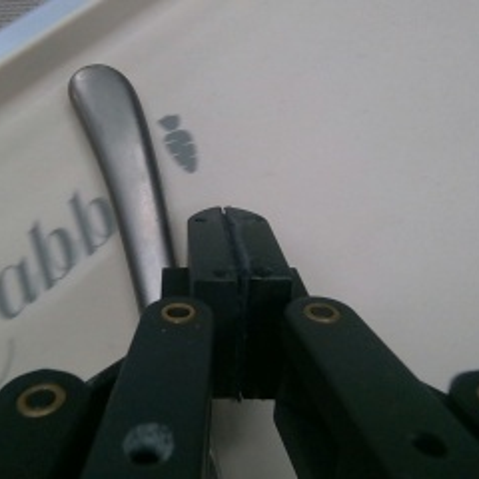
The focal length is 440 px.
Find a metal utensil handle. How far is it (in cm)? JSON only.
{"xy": [104, 100], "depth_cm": 12.4}
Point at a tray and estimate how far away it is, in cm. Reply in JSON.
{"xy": [392, 124], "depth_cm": 13.3}
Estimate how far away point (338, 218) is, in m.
0.12
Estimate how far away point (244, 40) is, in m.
0.14
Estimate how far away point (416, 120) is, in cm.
13.3
